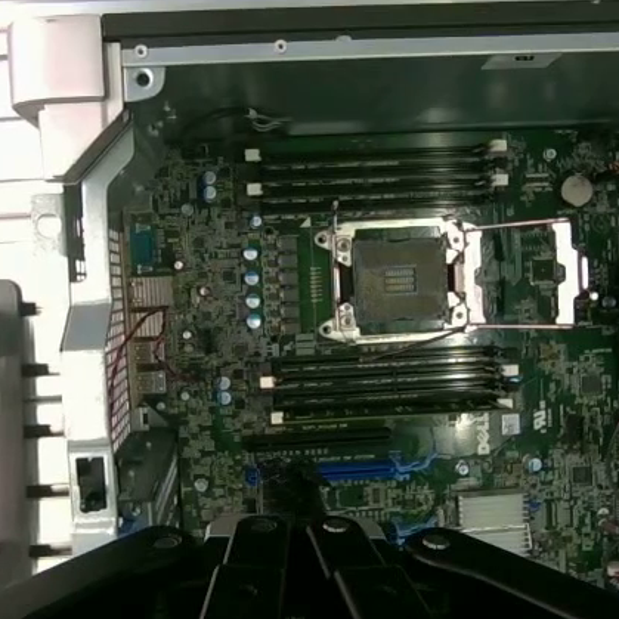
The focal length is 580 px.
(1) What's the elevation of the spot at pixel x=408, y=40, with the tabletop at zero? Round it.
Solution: around 16 centimeters
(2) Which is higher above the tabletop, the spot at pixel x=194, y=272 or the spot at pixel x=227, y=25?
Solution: the spot at pixel x=227, y=25
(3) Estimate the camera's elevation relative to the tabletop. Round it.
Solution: around 37 centimeters
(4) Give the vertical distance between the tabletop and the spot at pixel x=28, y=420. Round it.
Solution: around 0 centimeters
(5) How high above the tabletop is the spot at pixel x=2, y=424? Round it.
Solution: around 0 centimeters
